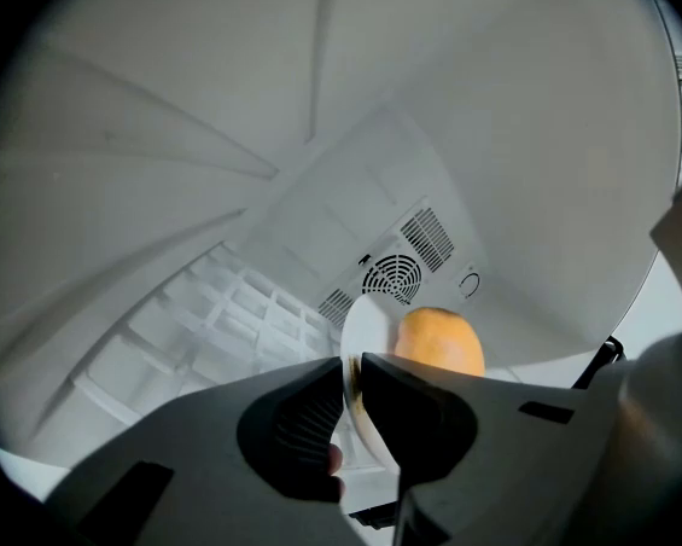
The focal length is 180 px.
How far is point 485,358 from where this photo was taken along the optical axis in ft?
0.693

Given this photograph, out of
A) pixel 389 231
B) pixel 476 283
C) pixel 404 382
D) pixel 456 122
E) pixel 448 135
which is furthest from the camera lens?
pixel 476 283

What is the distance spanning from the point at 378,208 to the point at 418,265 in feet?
0.300

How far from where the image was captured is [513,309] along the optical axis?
0.213 m

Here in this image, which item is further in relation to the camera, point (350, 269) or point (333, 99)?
point (350, 269)

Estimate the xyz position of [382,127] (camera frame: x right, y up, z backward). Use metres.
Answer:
(0.037, 0.141, -0.143)

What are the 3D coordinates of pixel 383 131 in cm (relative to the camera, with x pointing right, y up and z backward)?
(3.9, 13.8, -14.5)

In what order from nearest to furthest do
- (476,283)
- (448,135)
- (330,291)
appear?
1. (448,135)
2. (330,291)
3. (476,283)

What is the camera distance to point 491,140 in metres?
0.093

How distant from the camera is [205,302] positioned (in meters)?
0.101

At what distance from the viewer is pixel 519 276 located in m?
0.184

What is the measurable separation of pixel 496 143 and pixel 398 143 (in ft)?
0.301

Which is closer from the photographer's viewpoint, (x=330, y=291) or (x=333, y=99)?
(x=333, y=99)

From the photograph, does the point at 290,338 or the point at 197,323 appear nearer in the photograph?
the point at 197,323

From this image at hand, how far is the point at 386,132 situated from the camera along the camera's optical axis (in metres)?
0.146

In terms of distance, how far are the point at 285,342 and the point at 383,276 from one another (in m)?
0.126

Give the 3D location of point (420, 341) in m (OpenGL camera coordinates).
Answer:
(0.059, -0.052, -0.124)

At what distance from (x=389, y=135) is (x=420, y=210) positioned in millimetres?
88

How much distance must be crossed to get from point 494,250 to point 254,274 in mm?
304

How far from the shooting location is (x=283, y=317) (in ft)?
0.508

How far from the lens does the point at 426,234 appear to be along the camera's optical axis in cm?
20.3

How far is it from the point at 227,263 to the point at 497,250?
0.319 m

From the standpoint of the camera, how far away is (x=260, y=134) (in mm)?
63
